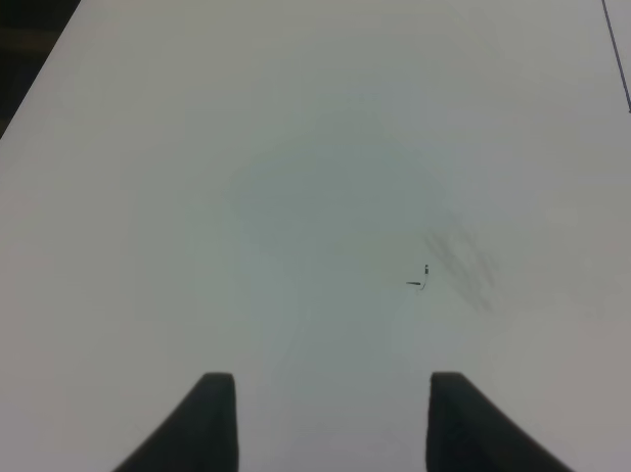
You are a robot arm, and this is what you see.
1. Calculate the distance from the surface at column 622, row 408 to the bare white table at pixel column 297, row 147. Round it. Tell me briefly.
It comes to 27 cm.
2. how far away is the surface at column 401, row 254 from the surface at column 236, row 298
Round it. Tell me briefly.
My estimate is 11 cm.
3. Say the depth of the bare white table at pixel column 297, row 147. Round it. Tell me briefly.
46 cm or so.
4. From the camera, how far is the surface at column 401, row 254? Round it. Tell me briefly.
About 41 cm.
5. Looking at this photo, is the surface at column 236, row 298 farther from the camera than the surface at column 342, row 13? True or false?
false
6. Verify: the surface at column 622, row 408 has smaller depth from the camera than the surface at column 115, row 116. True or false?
true
